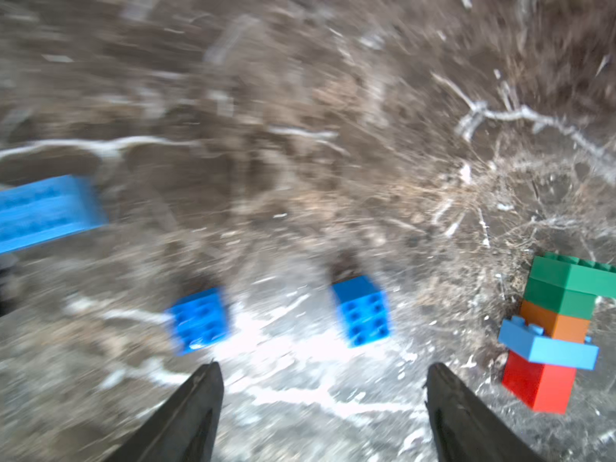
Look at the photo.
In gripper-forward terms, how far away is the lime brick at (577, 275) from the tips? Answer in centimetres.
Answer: 10.3cm
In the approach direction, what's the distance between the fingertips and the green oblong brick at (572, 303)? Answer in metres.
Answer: 0.096m
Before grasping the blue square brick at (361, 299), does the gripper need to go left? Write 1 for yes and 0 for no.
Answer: 0
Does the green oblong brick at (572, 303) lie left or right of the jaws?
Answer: Right
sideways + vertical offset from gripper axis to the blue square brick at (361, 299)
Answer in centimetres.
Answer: Right: 2.7cm and down: 2.7cm
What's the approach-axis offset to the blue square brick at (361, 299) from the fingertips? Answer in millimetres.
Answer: 71mm
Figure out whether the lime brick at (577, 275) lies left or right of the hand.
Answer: Right
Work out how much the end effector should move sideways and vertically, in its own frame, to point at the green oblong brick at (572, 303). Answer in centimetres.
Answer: Right: 19.9cm and down: 5.2cm
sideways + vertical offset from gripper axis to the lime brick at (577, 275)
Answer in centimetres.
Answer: Right: 20.1cm and down: 3.2cm
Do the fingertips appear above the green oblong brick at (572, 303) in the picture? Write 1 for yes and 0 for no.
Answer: 0
